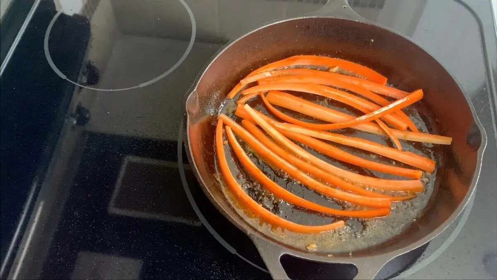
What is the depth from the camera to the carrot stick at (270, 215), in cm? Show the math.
Opposite edges: (217, 122), (341, 226)
True span parallel to the image plane ≈ 14.3 cm
Apparent span = √((341 − 217)² + (226 − 122)²) = 162 px
Focal length ≈ 360 px
Depth = focal length × true span ÷ apparent span = 360 × 14.3 ÷ 162 = 31.8 cm
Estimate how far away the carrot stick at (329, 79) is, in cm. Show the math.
Opposite edges: (259, 73), (408, 93)
True span parallel to the image plane ≈ 16.7 cm
Apparent span = √((408 − 259)² + (93 − 73)²) = 150 px
Depth = focal length × true span ÷ apparent span = 360 × 16.7 ÷ 150 = 40.1 cm
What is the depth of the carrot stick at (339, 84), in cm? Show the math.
Opposite edges: (256, 73), (415, 102)
True span parallel to the image plane ≈ 17.9 cm
Apparent span = √((415 − 256)² + (102 − 73)²) = 162 px
Depth = focal length × true span ÷ apparent span = 360 × 17.9 ÷ 162 = 39.8 cm
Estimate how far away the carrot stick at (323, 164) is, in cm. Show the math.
Opposite edges: (248, 114), (422, 190)
True span parallel to the image plane ≈ 18.0 cm
Apparent span = √((422 − 248)² + (190 − 114)²) = 190 px
Depth = focal length × true span ÷ apparent span = 360 × 18.0 ÷ 190 = 34.1 cm
